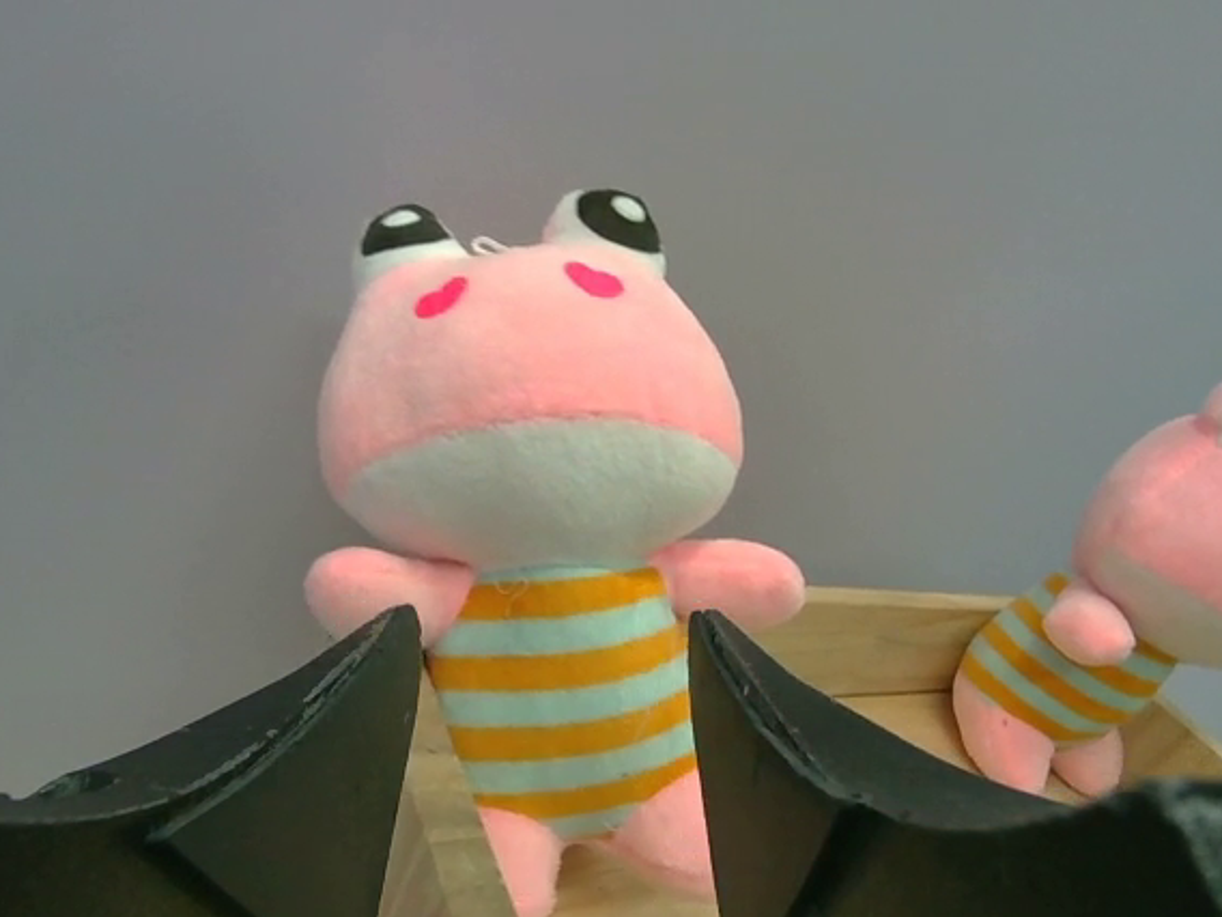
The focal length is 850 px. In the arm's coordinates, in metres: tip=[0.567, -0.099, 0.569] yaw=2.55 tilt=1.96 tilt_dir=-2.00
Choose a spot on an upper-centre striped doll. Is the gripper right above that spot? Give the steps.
Upper-centre striped doll: pixel (530, 420)
Going straight down, the gripper lands at: (435, 883)
Gap right in the image ~ -0.014 m, ignoring height (the point only appears right of the landing spot because of the viewpoint)
Gap up in the image ~ 0.063 m
Image right, in the arm's axes = (cos(yaw), sin(yaw)) = (cos(2.55), sin(2.55)) = (-0.830, 0.558)
Image up, in the arm's axes = (-sin(yaw), cos(yaw)) = (-0.558, -0.830)
Move = gap right * image right + gap up * image up = -0.014 * (-0.830, 0.558) + 0.063 * (-0.558, -0.830) = (-0.024, -0.060) m
Target = tip + move = (0.567, -0.099) + (-0.024, -0.060) = (0.543, -0.159) m
Length of the move = sqrt((-0.024)**2 + (-0.060)**2) = 0.065 m
Lined up (within 0.02 m)? 0.065 >= 0.02, so no
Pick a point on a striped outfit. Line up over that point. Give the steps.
Striped outfit: pixel (558, 668)
Going straight down, the gripper lands at: (435, 883)
Gap right in the image ~ 0.015 m
Gap up in the image ~ 0.052 m
Image right, in the arm's axes = (cos(yaw), sin(yaw)) = (cos(2.55), sin(2.55)) = (-0.830, 0.558)
Image up, in the arm's axes = (-sin(yaw), cos(yaw)) = (-0.558, -0.830)
Move = gap right * image right + gap up * image up = 0.015 * (-0.830, 0.558) + 0.052 * (-0.558, -0.830) = (-0.041, -0.035) m
Target = tip + move = (0.567, -0.099) + (-0.041, -0.035) = (0.526, -0.134) m
Length of the move = sqrt((-0.041)**2 + (-0.035)**2) = 0.054 m
Lined up before the move (within 0.02 m)? 0.054 >= 0.02, so no
